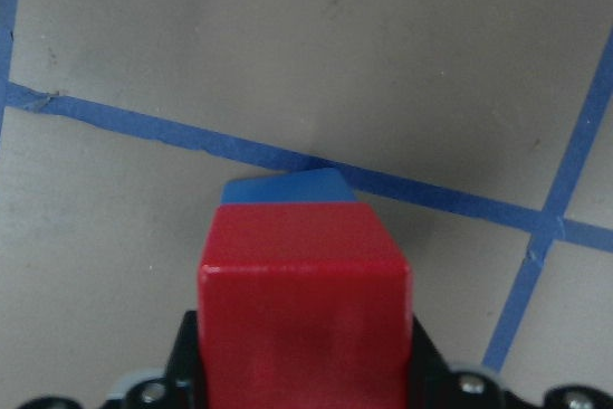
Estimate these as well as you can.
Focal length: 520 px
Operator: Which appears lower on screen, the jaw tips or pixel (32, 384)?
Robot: Pixel (32, 384).
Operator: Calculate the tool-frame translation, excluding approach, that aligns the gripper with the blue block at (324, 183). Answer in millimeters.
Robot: Right 13 millimeters / up 41 millimeters.
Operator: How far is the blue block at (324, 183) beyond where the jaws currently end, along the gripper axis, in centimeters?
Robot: Roughly 4.0 centimeters.
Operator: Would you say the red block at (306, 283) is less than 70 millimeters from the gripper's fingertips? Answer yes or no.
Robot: Yes.
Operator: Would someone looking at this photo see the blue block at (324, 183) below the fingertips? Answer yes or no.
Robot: No.
